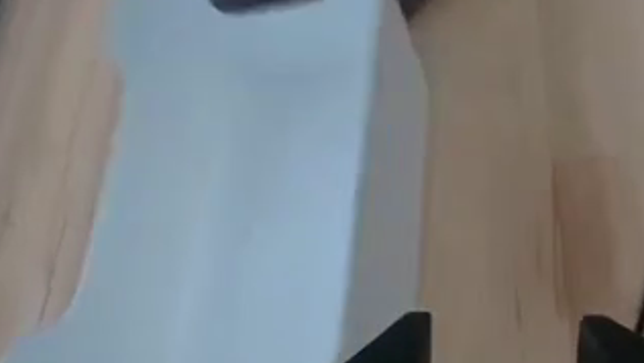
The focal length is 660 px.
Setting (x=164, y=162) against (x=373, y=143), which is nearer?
(x=373, y=143)

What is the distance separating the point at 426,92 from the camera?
1.066 feet

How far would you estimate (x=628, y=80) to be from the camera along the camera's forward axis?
0.931ft

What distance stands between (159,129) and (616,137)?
218mm

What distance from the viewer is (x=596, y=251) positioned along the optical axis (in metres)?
0.26

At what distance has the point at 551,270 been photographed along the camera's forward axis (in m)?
0.26

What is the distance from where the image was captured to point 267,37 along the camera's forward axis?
0.35 meters

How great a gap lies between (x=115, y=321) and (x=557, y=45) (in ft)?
0.78

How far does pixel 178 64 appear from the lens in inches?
14.02

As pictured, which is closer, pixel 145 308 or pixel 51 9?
pixel 145 308

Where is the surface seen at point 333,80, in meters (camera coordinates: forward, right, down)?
(0.357, 0.007, -0.052)

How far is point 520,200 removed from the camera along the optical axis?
0.28m

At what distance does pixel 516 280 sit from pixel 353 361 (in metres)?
0.20

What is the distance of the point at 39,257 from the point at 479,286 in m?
0.26

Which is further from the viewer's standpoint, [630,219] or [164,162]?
[164,162]

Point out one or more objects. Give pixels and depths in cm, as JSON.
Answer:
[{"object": "white rectangular bin", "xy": [219, 213], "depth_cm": 35.3}]

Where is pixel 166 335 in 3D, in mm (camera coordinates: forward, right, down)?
(327, -72, 73)

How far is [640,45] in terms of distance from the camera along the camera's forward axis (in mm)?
288
